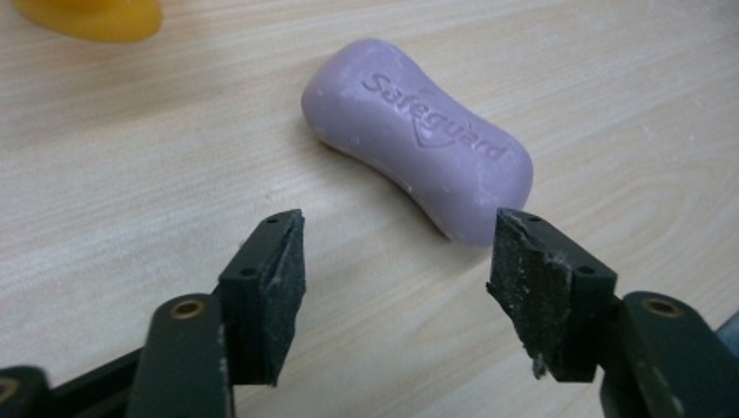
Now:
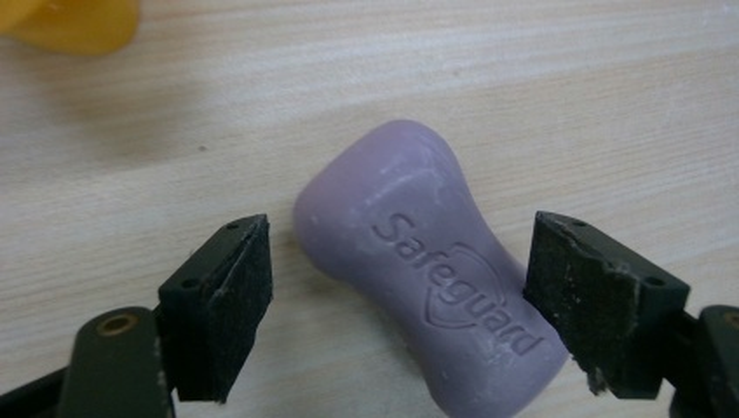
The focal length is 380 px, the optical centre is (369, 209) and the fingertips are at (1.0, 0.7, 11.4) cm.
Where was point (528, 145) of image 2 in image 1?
[454, 69]
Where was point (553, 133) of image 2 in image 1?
[469, 60]
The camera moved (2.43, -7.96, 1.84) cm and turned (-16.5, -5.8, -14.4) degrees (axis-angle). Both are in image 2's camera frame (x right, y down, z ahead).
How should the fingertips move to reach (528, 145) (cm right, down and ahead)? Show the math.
Same point in image 1: (454, 69)
Lens distortion: small
Corrected for the turn = (454, 69) rotated by (16.5, 5.8, 14.4) degrees = (568, -43)
Parallax in y = -43 − 145 = -188 px
Pixels from centre = -43 − 209 = -252 px
Depth = (focal length × move down − pixels from centre × move ahead) / parallax = (380 × (-7.96) − (-252) × 1.84) / (-188) = (-3024.8 − (-463.68)) / (-188) = -2561.12 / (-188) = 13.6 cm
Right of the camera = (x − centre x) × depth / focal length = (528 − 369) × 13.6 / 380 = 5.7 cm
Down from the camera = (y − centre y) × depth / focal length = (145 − 209) × 13.6 / 380 = -2.3 cm
Offset = (right, down, depth) − fingertips = (5.7, -2.3, 13.6) − (1.0, 0.7, 11.4) = (4.7, -3.0, 2.2) cm
If I closed now, would that point be between the fingertips? no
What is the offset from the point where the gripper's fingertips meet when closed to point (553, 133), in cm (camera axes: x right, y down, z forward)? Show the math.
Same point in image 1: (469, 60)
Lens distortion: small
Corrected for the turn = (469, 60) rotated by (16.5, 5.8, 14.4) degrees = (590, -51)
Parallax in y = -51 − 133 = -184 px
Pixels from centre = -51 − 209 = -260 px
Depth = (focal length × move down − pixels from centre × move ahead) / parallax = (380 × (-7.96) − (-260) × 1.84) / (-184) = (-3024.8 − (-478.4)) / (-184) = -2546.4 / (-184) = 13.8 cm
Right of the camera = (x − centre x) × depth / focal length = (553 − 369) × 13.8 / 380 = 6.7 cm
Down from the camera = (y − centre y) × depth / focal length = (133 − 209) × 13.8 / 380 = -2.8 cm
Offset = (right, down, depth) − fingertips = (6.7, -2.8, 13.8) − (1.0, 0.7, 11.4) = (5.7, -3.5, 2.4) cm
If I closed now, would that point be between the fingertips? no
